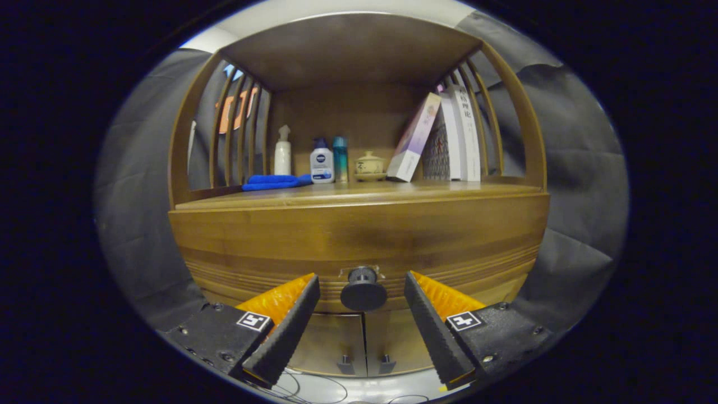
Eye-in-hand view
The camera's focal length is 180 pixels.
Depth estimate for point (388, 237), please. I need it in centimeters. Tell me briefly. The distance from the camera to point (388, 237) is 14.9 cm.
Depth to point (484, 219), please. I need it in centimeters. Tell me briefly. Measured from the camera, point (484, 219) is 15.1 cm away.
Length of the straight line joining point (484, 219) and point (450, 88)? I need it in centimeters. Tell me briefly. The estimated distance from point (450, 88) to point (484, 219) is 37.5 cm.
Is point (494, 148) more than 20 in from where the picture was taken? No
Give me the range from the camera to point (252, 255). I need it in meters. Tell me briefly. The range from the camera to point (252, 255) is 0.147 m.
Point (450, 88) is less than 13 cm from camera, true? No
